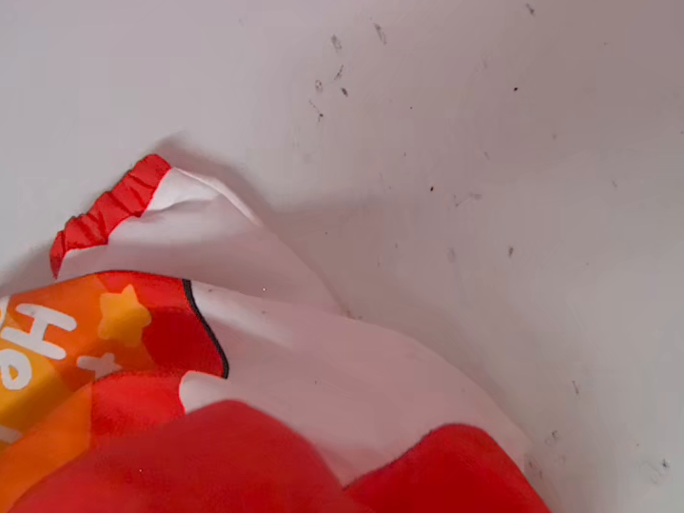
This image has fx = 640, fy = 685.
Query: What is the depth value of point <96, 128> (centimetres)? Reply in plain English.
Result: The distance from the camera to point <96, 128> is 37.1 cm.
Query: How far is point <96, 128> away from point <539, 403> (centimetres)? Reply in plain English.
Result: The vector from point <96, 128> to point <539, 403> has a length of 27.9 cm.
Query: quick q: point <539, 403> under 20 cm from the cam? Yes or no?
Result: no
